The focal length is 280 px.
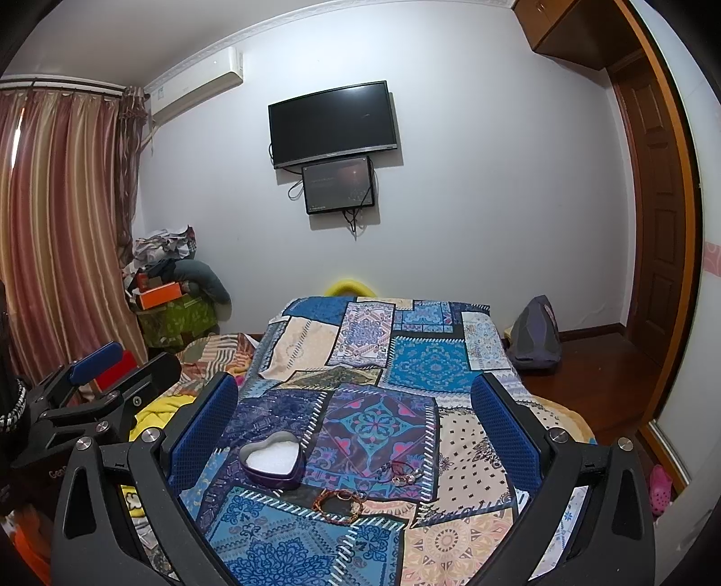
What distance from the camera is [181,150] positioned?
161.8 cm

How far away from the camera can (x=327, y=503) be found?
0.300m

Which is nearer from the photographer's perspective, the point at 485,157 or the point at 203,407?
the point at 203,407

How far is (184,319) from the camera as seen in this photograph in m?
1.559

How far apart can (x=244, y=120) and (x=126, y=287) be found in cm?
142.8

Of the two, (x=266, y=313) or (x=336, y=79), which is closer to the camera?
(x=336, y=79)

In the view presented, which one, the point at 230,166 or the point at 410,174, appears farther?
the point at 230,166

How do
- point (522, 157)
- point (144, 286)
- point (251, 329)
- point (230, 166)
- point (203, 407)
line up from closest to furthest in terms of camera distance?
1. point (203, 407)
2. point (522, 157)
3. point (144, 286)
4. point (230, 166)
5. point (251, 329)

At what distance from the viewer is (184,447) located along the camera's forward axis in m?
0.067

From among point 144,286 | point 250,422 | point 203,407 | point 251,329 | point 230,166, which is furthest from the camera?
point 251,329

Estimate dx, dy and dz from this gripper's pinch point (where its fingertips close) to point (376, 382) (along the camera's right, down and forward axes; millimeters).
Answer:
(53, 148, 461)

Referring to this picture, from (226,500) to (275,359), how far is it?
19.44 inches

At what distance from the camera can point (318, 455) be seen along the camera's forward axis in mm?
391

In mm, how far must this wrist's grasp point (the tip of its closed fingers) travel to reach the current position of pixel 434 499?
304

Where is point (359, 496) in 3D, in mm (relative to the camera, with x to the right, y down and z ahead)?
(11, 269, 311)

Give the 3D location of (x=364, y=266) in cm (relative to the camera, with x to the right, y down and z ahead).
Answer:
(8.0, -19.3, 166.0)

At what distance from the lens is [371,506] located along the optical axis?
0.294 metres

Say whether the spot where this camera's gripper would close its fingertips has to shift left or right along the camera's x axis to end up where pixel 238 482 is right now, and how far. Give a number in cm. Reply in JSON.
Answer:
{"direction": "left", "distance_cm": 17.0}

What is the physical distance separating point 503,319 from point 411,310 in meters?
1.007

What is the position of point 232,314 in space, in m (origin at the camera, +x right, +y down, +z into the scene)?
(-0.876, 0.121, 1.929)

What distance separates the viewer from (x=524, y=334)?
1.372 m

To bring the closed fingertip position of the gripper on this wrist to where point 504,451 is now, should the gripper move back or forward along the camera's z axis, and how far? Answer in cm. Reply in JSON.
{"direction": "back", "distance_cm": 4.9}

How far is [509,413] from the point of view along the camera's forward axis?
0.083 m

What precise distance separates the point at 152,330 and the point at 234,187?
1.116 meters

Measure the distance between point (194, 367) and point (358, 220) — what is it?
1.175 metres

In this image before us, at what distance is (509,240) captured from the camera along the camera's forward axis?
4.740ft

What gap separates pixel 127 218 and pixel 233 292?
1172mm
